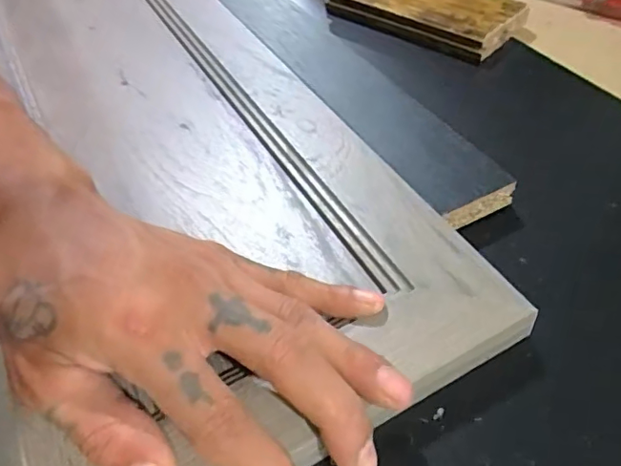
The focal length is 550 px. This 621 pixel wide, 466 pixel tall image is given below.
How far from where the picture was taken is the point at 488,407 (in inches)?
8.40

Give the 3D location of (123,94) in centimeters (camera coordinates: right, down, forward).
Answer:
(-12.6, -9.4, 38.6)

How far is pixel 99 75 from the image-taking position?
0.401 meters

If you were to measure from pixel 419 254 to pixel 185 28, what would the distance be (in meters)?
0.284

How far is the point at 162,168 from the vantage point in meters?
0.322

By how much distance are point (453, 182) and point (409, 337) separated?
0.334 feet

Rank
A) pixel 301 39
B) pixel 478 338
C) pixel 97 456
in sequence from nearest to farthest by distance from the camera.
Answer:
1. pixel 97 456
2. pixel 478 338
3. pixel 301 39

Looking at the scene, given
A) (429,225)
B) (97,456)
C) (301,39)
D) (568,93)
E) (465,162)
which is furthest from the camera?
(301,39)

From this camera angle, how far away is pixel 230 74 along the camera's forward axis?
373mm

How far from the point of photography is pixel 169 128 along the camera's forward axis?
0.351 meters

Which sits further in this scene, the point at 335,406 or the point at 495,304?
the point at 495,304

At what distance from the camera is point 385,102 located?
1.135 ft

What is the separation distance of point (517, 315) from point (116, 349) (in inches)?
6.05

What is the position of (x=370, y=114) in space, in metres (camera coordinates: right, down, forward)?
(0.037, -0.073, 0.335)

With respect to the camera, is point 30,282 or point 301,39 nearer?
point 30,282

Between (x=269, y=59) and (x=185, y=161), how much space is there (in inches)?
4.25

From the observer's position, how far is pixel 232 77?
1.215ft

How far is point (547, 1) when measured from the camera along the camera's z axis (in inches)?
18.22

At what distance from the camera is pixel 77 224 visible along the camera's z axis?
22.4cm

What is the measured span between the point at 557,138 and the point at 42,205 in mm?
282

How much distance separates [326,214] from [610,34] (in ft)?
1.035

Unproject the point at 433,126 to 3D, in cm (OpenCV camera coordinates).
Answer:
(7.3, -6.3, 32.0)

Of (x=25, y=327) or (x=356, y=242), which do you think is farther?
(x=356, y=242)
